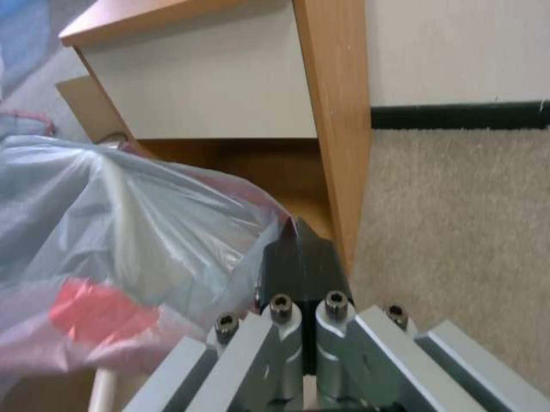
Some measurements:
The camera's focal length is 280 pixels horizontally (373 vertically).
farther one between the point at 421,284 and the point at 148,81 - The point at 421,284.
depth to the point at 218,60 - 36.8cm.
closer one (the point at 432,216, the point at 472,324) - The point at 472,324.
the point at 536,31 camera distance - 54.3cm.
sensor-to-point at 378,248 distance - 61.3cm.
